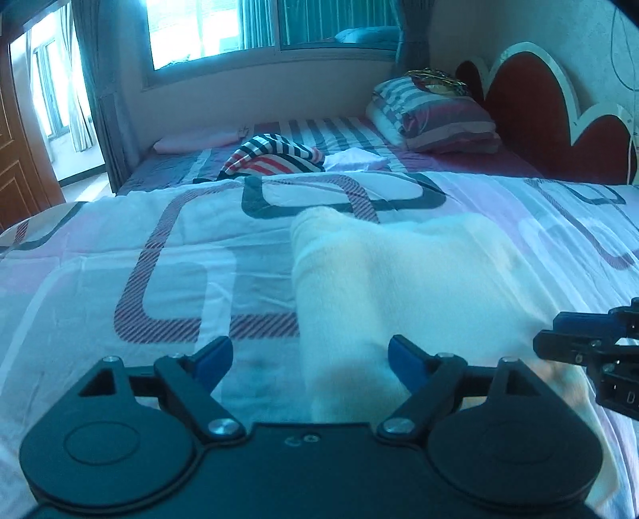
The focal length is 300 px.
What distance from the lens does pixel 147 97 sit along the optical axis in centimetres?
139.0

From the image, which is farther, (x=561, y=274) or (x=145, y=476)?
(x=561, y=274)

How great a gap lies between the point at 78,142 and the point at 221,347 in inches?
157.67

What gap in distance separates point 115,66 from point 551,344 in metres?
2.137

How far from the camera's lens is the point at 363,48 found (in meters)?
1.452

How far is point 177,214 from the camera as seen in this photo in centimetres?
34.1

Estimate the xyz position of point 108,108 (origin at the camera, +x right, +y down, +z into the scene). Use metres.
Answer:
(-1.232, -0.985, 1.281)

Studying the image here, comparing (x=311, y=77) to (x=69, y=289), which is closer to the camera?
(x=69, y=289)

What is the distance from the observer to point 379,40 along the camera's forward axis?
1.587m

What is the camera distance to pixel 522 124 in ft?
3.462

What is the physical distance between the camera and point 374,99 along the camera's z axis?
1.502 metres

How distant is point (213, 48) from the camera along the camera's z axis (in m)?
1.507

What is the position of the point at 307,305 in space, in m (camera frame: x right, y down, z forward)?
(-0.003, 0.021, 0.184)

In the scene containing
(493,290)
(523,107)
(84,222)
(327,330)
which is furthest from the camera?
(523,107)

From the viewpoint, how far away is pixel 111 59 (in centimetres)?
112.1

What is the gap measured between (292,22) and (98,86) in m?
1.341

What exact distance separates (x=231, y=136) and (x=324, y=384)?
60.81 inches

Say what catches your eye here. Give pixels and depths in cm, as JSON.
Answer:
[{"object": "patterned quilt", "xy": [120, 248], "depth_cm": 29.5}, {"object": "folded cream fleece garment", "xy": [399, 276], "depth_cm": 19.4}]
